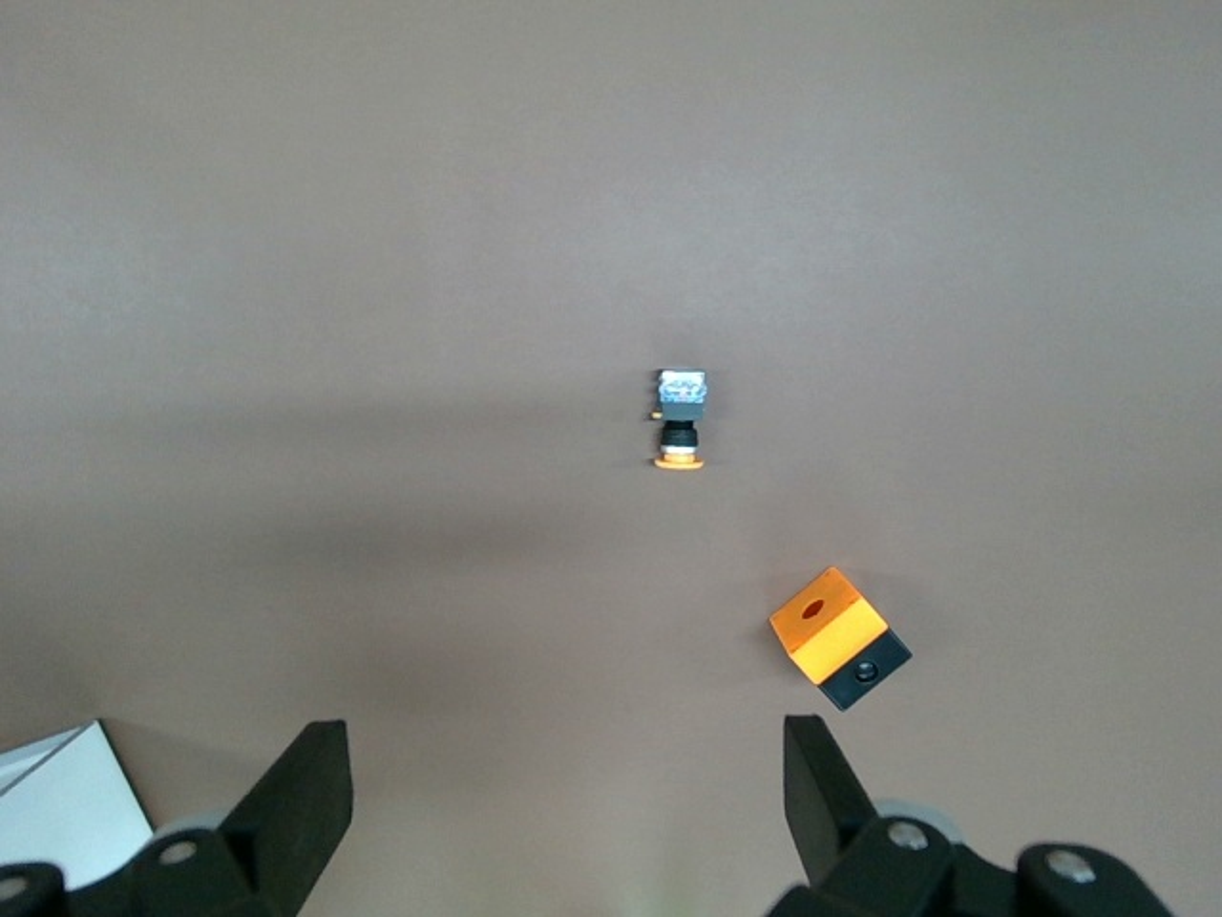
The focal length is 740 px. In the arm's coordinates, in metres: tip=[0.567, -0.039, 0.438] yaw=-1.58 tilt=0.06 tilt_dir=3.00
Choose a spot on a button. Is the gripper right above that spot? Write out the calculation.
Button: at (678, 425)
Going straight down, the gripper lands at: (601, 440)
Gap right in the image ~ 0.062 m
Gap up in the image ~ 0.014 m
Image right, in the arm's axes = (cos(yaw), sin(yaw)) = (cos(-1.58), sin(-1.58)) = (-0.009, -1.000)
Image up, in the arm's axes = (-sin(yaw), cos(yaw)) = (1.000, -0.009)
Move = gap right * image right + gap up * image up = 0.062 * (-0.009, -1.000) + 0.014 * (1.000, -0.009) = (0.013, -0.062) m
Target = tip + move = (0.567, -0.039) + (0.013, -0.062) = (0.580, -0.101) m
Length of the move = sqrt(0.013**2 + (-0.062)**2) = 0.063 m
Lined up (within 0.02 m)? 0.063 >= 0.02, so no
